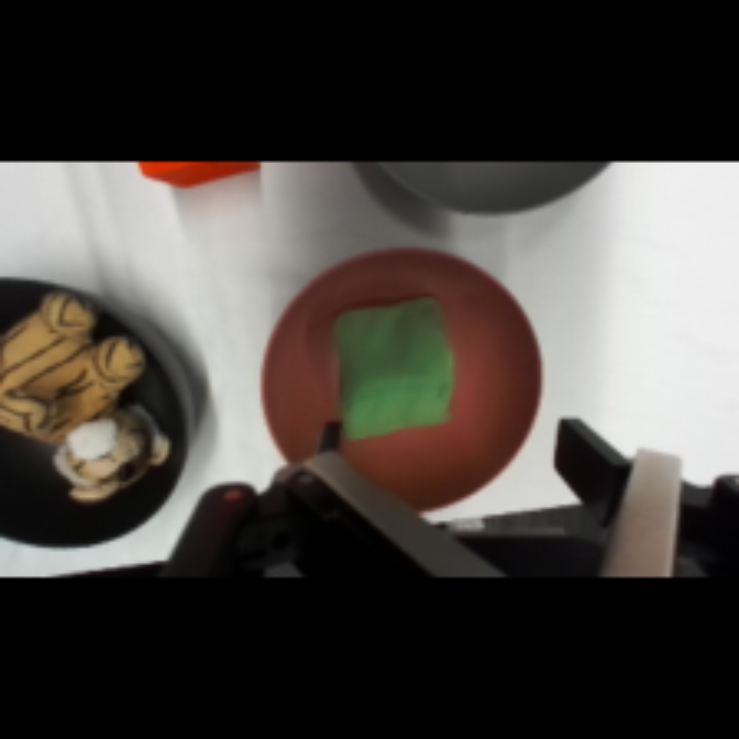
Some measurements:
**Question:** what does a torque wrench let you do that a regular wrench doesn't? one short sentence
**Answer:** it lets you tighten a bolt to a specific torque.

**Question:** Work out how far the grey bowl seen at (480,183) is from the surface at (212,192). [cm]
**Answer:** 17.6 cm

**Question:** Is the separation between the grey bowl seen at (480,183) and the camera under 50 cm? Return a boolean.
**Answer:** true

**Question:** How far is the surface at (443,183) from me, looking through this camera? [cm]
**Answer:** 25.0 cm

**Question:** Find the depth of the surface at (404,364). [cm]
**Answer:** 27.0 cm

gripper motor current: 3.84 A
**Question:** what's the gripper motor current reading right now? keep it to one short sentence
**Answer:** the gripper motor current is 3.84 A.

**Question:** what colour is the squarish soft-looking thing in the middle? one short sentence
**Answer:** it's green.

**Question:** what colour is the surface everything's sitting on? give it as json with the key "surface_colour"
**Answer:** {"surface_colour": "white"}

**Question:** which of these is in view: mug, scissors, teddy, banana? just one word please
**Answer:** teddy

